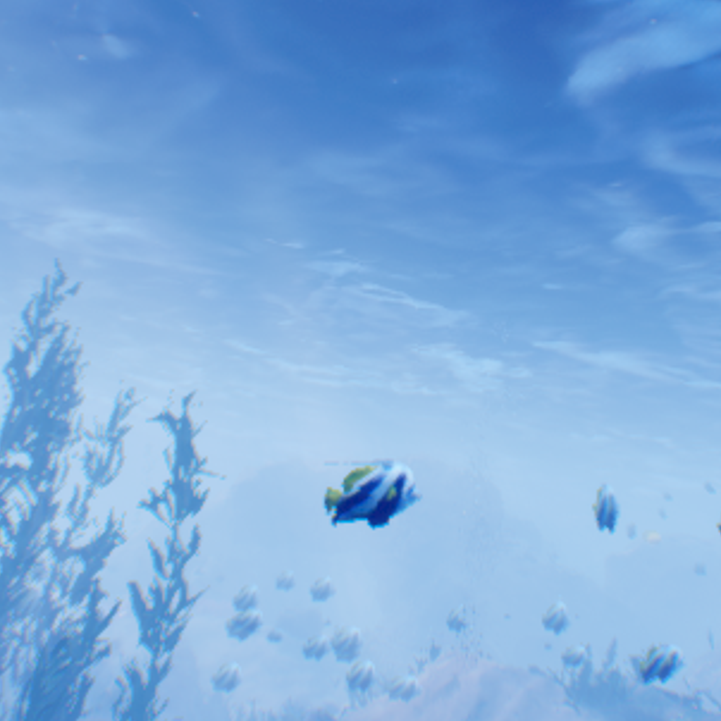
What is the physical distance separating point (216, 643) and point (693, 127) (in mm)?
26145

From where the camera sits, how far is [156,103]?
47.6 ft

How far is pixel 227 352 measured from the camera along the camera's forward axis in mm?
36695

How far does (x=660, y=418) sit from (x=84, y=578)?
95.2 ft

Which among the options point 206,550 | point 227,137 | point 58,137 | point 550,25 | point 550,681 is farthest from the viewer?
point 206,550

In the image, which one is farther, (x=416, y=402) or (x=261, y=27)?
(x=416, y=402)

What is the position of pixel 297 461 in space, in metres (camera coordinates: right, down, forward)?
(-3.07, 4.93, 42.22)

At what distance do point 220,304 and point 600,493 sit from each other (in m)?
20.5

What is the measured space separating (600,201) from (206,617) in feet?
83.7

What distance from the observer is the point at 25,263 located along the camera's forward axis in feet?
90.2

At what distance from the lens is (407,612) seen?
37.3m

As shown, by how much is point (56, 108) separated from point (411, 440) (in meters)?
44.3

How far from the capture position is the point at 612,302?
68.9ft

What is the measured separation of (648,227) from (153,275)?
16.7m

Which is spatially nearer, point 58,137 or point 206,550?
point 58,137

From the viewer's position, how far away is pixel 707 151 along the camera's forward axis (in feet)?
41.0

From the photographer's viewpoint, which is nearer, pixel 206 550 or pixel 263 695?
pixel 263 695

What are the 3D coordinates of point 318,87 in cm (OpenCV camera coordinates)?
(-71, -479, 1283)

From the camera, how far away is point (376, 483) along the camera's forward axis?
5.71 meters

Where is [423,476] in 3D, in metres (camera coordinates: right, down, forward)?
(3.34, 5.40, 39.24)

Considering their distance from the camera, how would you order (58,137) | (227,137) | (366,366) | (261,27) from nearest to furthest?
1. (261,27)
2. (227,137)
3. (58,137)
4. (366,366)

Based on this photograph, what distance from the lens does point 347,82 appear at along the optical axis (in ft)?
41.0

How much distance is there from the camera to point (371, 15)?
10.6 m
